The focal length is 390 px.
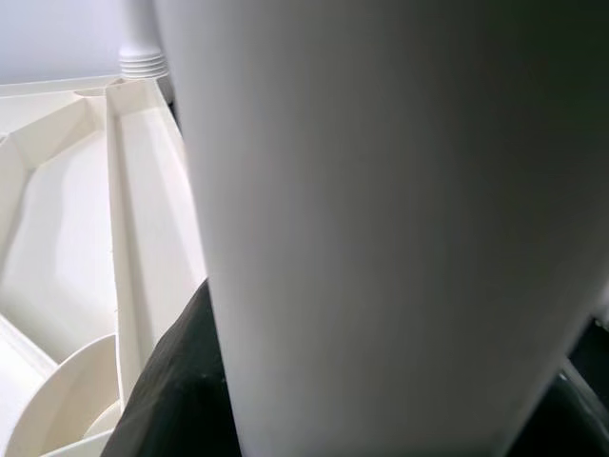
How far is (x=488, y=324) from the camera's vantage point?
2.13 inches

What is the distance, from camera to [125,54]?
0.441 m

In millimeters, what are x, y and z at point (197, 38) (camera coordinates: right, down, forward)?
(-13, -23, 46)

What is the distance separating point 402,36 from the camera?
0.041 meters

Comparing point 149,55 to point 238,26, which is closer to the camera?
point 238,26

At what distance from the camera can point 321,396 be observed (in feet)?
0.198

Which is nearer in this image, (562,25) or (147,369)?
(562,25)

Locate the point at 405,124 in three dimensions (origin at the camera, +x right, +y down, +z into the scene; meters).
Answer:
(0.012, -0.012, 0.044)

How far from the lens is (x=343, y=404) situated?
6.0 centimetres

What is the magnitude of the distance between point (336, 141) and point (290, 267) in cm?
1.8

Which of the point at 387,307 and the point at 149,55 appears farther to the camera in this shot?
the point at 149,55

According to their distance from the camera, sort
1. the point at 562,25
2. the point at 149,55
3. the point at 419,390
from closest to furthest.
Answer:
the point at 562,25 → the point at 419,390 → the point at 149,55

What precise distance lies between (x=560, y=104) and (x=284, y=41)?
0.104 ft

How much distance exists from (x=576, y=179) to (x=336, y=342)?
0.124 ft

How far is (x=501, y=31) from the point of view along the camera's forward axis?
0.039m

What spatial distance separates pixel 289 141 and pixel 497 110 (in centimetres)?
2.4

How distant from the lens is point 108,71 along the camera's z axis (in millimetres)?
449

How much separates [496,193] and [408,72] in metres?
0.018

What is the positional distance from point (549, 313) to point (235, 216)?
0.048m

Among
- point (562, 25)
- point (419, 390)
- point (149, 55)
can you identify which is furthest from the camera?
point (149, 55)

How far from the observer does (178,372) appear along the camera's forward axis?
6.0cm

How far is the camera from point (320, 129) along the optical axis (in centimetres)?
4.6

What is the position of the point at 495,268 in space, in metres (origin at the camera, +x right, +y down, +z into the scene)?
(0.025, 0.006, 0.051)
